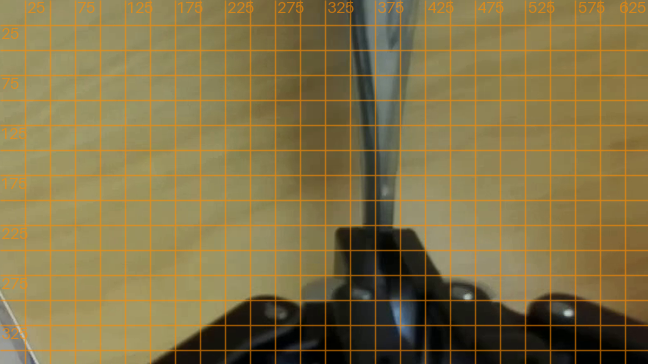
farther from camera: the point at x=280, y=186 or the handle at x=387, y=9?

The point at x=280, y=186, by depth.

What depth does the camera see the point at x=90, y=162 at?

Approximately 173 millimetres.

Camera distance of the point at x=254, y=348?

Maybe 107 millimetres.

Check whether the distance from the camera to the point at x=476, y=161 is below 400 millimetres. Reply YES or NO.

YES

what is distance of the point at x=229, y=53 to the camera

Maybe 166 millimetres.

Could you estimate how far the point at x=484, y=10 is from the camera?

Roughly 168 millimetres.

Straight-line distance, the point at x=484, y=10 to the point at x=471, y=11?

My estimate is 3 millimetres.

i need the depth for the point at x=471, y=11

Roughly 168 millimetres.

